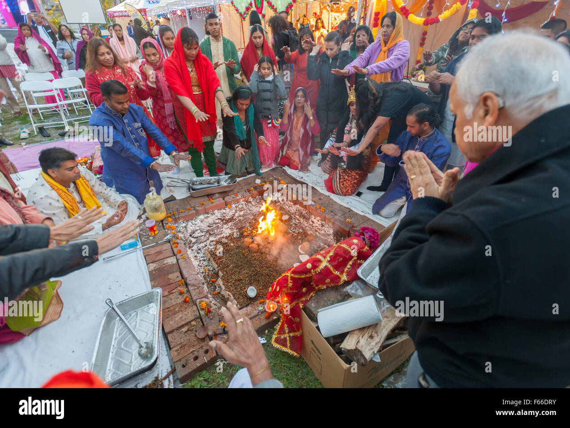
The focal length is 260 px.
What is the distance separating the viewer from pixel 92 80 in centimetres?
434

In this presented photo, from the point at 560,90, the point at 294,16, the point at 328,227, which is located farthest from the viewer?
the point at 294,16

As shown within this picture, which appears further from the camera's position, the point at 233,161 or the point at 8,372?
the point at 233,161

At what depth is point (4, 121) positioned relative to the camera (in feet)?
28.0

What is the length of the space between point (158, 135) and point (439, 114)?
15.5 feet

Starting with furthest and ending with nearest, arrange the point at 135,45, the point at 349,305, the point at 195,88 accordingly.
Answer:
the point at 135,45, the point at 195,88, the point at 349,305

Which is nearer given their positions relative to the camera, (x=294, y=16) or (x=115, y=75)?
(x=115, y=75)

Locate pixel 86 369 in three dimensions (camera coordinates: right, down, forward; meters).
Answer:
(-1.65, 1.29, 2.17)

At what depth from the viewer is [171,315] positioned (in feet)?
8.37

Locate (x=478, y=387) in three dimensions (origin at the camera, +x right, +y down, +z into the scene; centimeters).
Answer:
(81, 73, 108)

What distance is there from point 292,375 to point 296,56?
19.1 ft

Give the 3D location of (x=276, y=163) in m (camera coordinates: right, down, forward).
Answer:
(-0.18, -1.11, 5.68)

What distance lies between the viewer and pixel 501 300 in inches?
32.8

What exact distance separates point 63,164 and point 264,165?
334 centimetres

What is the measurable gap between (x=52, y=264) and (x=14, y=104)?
460 inches

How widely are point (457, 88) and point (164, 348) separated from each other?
2805mm

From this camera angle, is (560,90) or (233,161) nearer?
(560,90)

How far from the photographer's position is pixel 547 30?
13.3 ft

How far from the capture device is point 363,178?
180 inches

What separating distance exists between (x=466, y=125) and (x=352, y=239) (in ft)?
5.69

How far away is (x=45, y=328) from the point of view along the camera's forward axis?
8.11 feet

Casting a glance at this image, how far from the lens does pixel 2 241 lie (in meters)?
1.56

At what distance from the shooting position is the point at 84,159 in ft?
18.2
